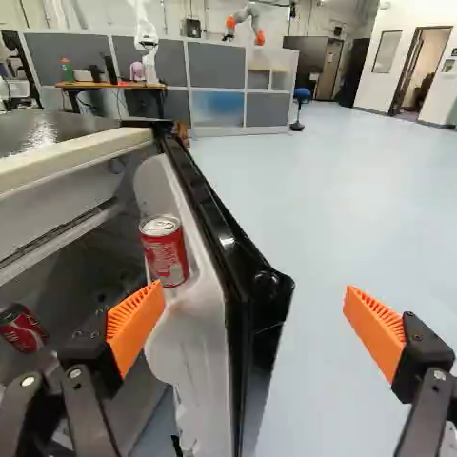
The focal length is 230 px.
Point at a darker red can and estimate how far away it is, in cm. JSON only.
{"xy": [21, 328], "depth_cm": 44.0}
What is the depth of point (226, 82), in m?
3.30
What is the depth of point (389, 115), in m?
6.55
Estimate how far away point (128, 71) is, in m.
2.62
